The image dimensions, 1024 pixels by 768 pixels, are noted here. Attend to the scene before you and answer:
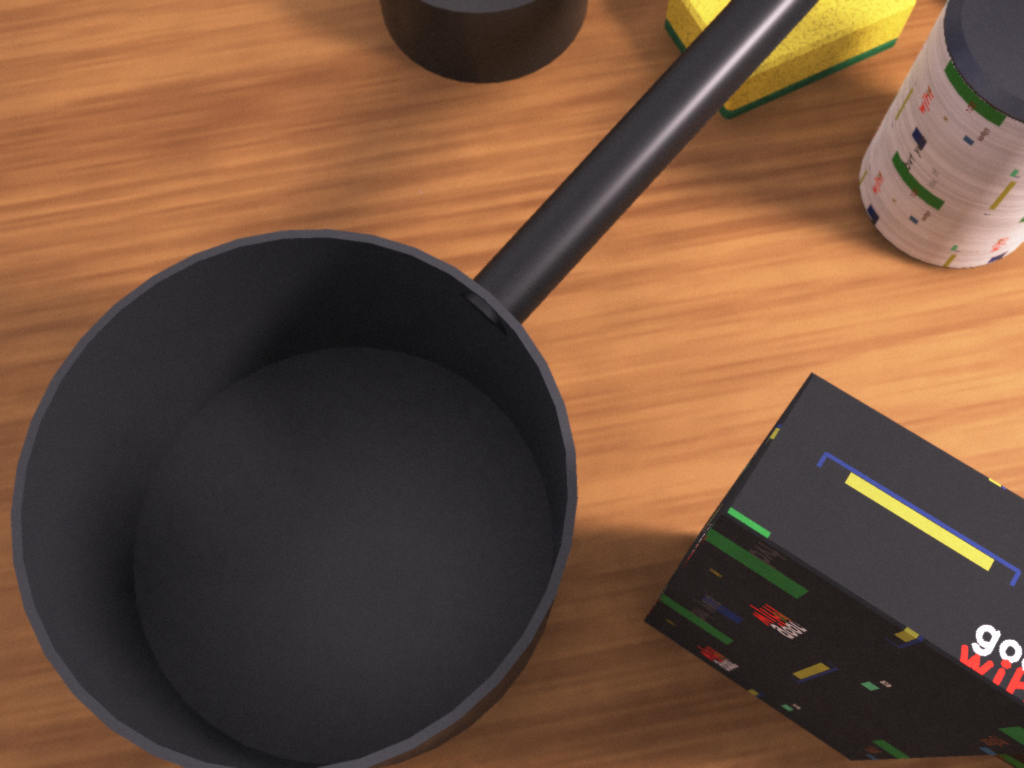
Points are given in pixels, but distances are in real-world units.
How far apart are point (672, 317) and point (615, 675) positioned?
0.144 m

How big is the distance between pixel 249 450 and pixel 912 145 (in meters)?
0.276

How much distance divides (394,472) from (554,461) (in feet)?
0.267

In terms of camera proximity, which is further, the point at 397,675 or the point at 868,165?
the point at 868,165

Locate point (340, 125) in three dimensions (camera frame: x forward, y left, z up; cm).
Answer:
(48.2, 7.5, 11.3)

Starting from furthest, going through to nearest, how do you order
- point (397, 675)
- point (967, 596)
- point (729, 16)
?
point (397, 675) → point (729, 16) → point (967, 596)

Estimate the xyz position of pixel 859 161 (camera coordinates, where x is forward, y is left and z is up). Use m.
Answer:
(0.471, -0.149, 0.096)

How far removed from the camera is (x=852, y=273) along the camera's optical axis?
454 millimetres

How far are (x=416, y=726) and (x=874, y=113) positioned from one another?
12.60 inches

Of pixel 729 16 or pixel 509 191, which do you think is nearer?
pixel 729 16

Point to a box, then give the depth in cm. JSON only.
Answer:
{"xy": [862, 587], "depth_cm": 23.3}

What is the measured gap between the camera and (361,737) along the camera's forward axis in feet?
1.285

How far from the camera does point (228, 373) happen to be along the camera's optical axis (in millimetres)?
428

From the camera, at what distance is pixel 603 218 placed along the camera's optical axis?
0.355 metres

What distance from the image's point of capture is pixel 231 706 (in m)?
0.396

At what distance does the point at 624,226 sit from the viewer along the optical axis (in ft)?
1.518

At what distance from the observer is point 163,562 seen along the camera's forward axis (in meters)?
0.414

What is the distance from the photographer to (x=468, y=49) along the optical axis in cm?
46.5
